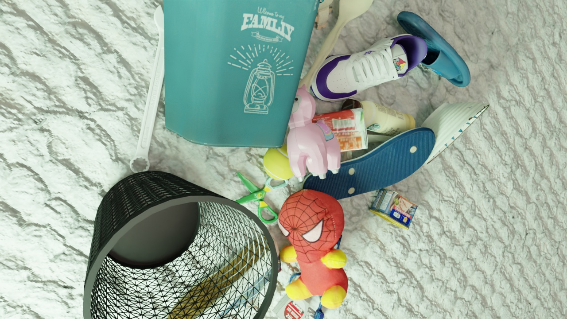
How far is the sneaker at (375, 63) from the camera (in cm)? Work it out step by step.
Opposite edges: (309, 87), (427, 48)
Actual span across the line of sight ≈ 23.3 cm
Span in pixels = sqrt((427 - 309)^2 + (87 - 48)^2) = 124 px
Focal length ≈ 410 px
Depth = focal length * actual span / span in pixels = 410 * 23.3 / 124 = 77.0 cm
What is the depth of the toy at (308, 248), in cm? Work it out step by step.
Opposite edges: (317, 190), (324, 307)
Actual span across the line of sight ≈ 21.5 cm
Span in pixels = sqrt((324 - 317)^2 + (307 - 190)^2) = 117 px
Depth = focal length * actual span / span in pixels = 410 * 21.5 / 117 = 75.3 cm
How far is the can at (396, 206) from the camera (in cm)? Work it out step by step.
Opposite edges: (375, 197), (413, 216)
Actual span across the line of sight ≈ 9.3 cm
Span in pixels = sqrt((413 - 375)^2 + (216 - 197)^2) = 42 px
Depth = focal length * actual span / span in pixels = 410 * 9.3 / 42 = 90.8 cm
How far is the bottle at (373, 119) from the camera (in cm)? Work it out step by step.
Opposite edges: (342, 104), (412, 128)
Actual span across the line of sight ≈ 15.0 cm
Span in pixels = sqrt((412 - 342)^2 + (128 - 104)^2) = 74 px
Depth = focal length * actual span / span in pixels = 410 * 15.0 / 74 = 83.1 cm
